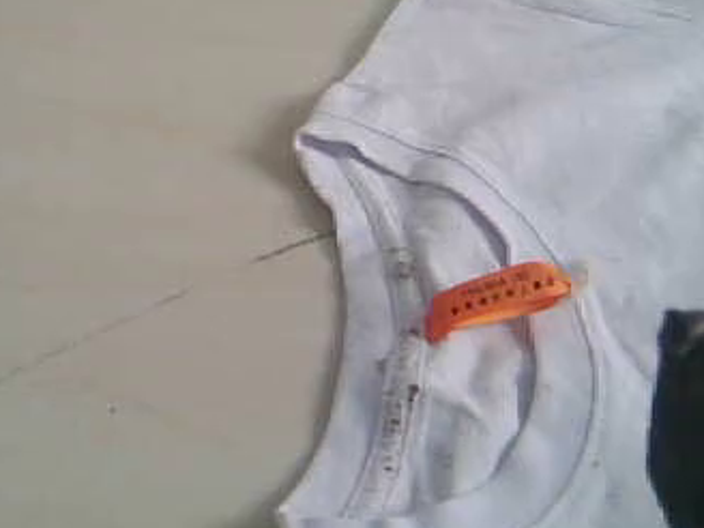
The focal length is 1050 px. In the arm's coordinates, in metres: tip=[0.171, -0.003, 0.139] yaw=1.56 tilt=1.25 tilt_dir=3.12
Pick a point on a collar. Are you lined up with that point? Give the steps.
Collar: pixel (357, 215)
Spot straight below the gripper: below the picture
Error right in the picture ≈ 0.057 m
Error up in the picture ≈ 0.212 m
Picture right, in the arm's axes = (cos(yaw), sin(yaw)) = (cos(1.56), sin(1.56)) = (0.011, 1.000)
Picture up, in the arm's axes = (-sin(yaw), cos(yaw)) = (-1.000, 0.011)
Move = error right * picture right + error up * picture up = 0.057 * (0.011, 1.000) + 0.212 * (-1.000, 0.011) = (-0.211, 0.059) m
Goal = tip + move = (0.171, -0.003) + (-0.211, 0.059) = (-0.040, 0.056) m
Length of the move = sqrt((-0.211)^2 + 0.059^2) = 0.219 m
Lined up (within 0.02 m)? 0.219 >= 0.02, so no
